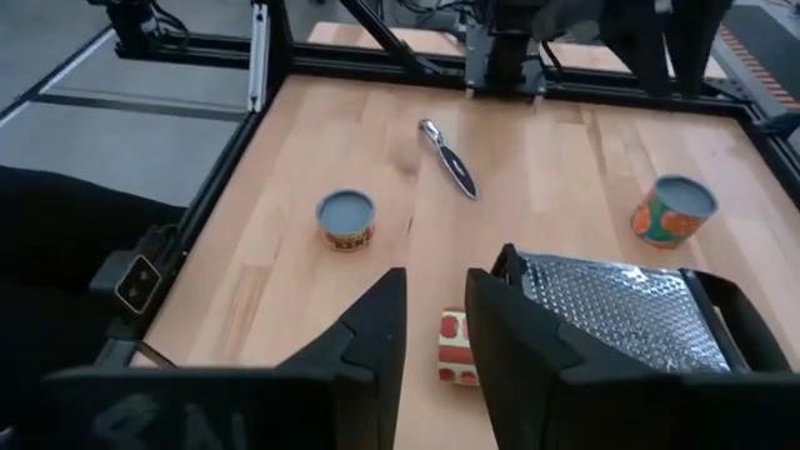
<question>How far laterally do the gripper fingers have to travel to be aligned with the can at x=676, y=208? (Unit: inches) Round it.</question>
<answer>Right by 11 inches</answer>
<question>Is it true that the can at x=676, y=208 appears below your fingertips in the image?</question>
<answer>No</answer>
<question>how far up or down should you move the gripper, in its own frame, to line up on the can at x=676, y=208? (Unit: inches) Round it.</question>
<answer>Down by 3 inches</answer>
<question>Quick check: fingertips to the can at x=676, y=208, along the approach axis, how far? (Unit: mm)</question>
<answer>309 millimeters</answer>
